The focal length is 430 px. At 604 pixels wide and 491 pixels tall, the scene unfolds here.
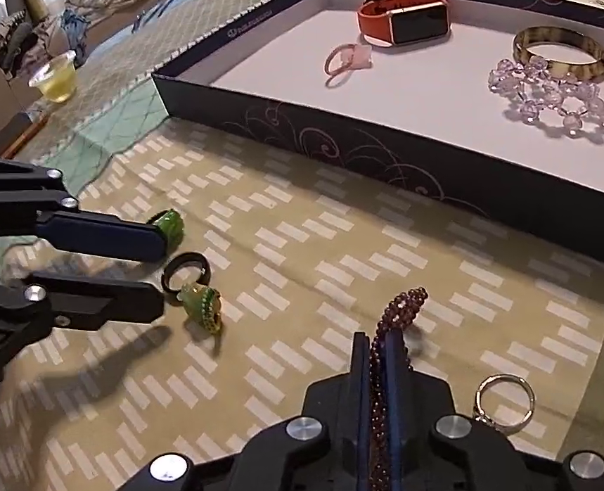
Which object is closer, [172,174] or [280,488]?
[280,488]

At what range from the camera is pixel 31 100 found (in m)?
1.686

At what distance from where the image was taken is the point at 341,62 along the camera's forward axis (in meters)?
0.263

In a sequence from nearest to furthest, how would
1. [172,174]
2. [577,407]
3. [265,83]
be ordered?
[577,407]
[172,174]
[265,83]

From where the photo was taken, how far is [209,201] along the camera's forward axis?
0.206 m

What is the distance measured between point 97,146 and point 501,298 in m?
0.271

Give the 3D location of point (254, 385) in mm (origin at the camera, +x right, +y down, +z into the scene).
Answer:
(-17, 46, 140)

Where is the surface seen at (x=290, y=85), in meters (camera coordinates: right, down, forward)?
(-0.010, -0.100, 0.259)

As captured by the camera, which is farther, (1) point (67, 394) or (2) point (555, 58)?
(2) point (555, 58)

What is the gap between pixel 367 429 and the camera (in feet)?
0.267

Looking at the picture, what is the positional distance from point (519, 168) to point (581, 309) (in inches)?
2.08

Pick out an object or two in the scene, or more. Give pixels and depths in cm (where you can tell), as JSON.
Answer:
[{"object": "purple beaded bracelet", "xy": [403, 307]}, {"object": "dark rectangular tray", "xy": [441, 173], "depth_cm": 15.4}]

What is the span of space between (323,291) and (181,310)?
0.191 ft

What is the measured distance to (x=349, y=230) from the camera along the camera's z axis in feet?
0.563

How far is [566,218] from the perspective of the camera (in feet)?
0.421

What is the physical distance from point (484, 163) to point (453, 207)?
0.031 m

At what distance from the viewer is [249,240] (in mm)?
183

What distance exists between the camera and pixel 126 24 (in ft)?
6.092
